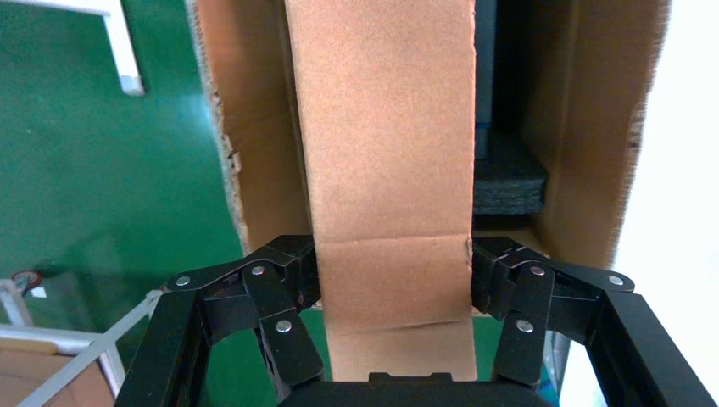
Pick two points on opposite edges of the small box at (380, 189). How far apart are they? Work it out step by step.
True span ≈ 5.5 cm
Edge pixels: (308, 190), (471, 189)
Span in pixels = √((471 − 308)² + (190 − 189)²) = 163 px
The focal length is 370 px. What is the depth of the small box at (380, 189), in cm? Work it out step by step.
Depth = focal length × true span / span in pixels = 370 × 5.5 / 163 = 12.5 cm
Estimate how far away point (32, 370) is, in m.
1.069
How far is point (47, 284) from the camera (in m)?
1.909
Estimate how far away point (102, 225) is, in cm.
165.1
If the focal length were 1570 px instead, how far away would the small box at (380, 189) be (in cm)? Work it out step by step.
Depth = focal length × true span / span in pixels = 1570 × 5.5 / 163 = 53.0 cm
